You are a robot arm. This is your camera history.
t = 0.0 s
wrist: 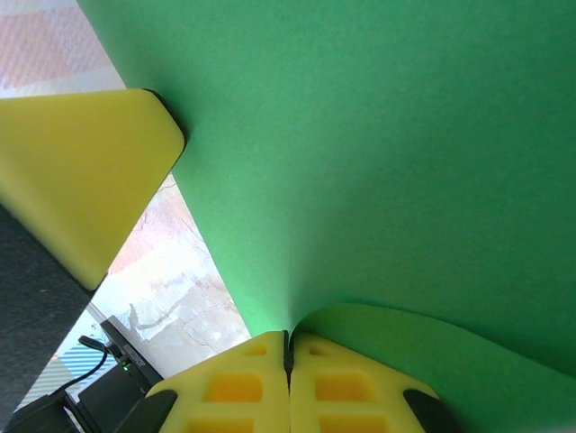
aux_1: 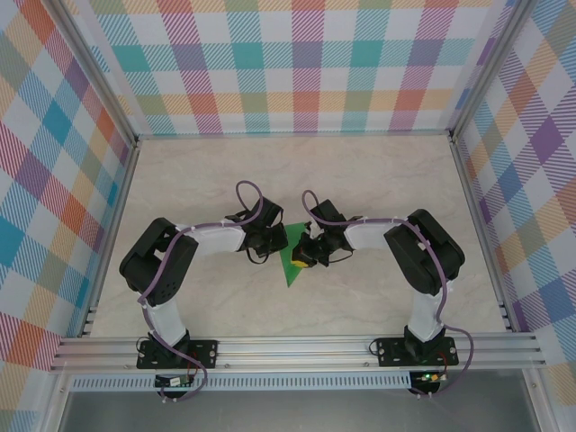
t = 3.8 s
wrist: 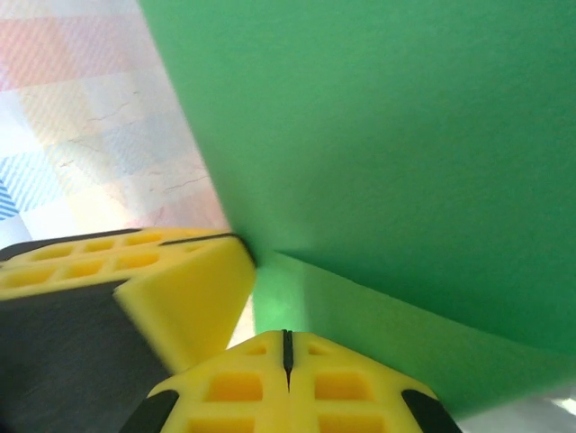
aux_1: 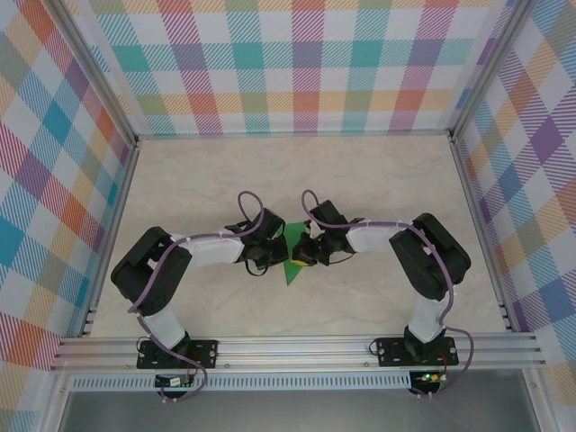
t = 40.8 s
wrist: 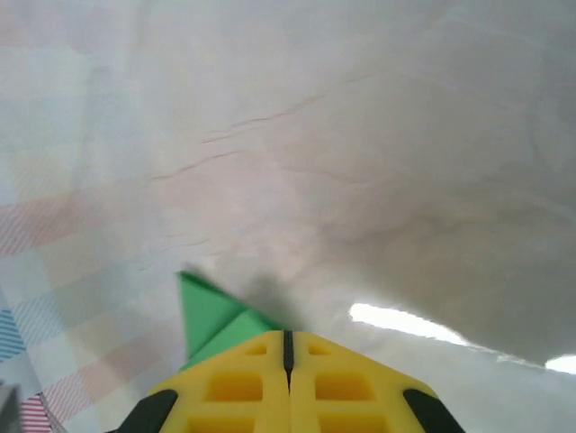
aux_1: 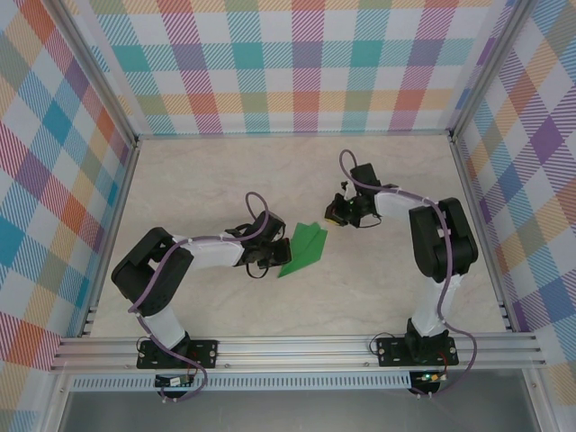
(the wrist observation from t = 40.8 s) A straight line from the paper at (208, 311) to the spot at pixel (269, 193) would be 7.5cm long.
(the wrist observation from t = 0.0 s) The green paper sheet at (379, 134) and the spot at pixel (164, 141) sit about 4.8cm from each other.
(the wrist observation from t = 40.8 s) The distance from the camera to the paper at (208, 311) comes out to 16.3cm.
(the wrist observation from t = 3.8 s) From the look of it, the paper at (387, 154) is 6.3cm from the camera.
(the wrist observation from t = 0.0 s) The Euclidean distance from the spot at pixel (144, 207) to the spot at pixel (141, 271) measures 13.3cm.
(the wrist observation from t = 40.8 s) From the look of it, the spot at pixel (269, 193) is 11.8cm from the camera.
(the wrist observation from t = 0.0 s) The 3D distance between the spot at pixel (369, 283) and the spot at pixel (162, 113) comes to 5.6cm.
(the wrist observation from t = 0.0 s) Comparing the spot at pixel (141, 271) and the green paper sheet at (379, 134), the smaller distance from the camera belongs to the green paper sheet at (379, 134).
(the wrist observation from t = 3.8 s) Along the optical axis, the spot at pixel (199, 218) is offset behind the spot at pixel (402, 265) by 5.2cm.
